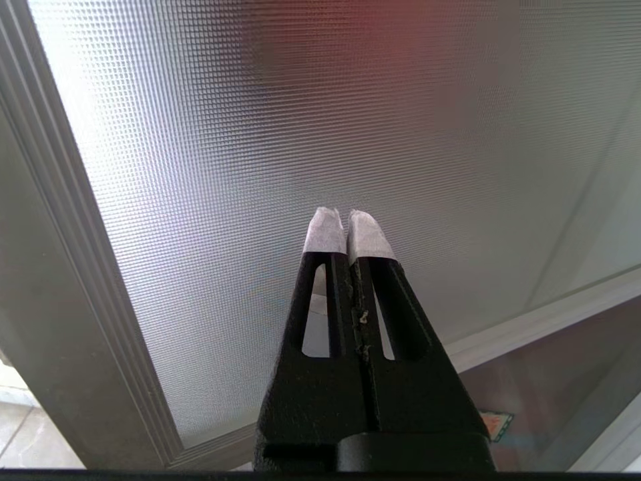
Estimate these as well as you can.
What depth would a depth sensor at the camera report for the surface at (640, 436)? Somewhere near 0.584 metres.
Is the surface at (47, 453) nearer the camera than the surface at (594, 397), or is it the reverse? It looks like the surface at (594, 397) is nearer.
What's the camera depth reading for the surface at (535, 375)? 0.561 metres from the camera.
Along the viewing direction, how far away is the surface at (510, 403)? Roughly 0.605 metres from the viewpoint.
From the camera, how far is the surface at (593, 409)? Close to 0.588 metres.
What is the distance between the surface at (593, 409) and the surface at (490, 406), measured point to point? It's about 0.130 metres.
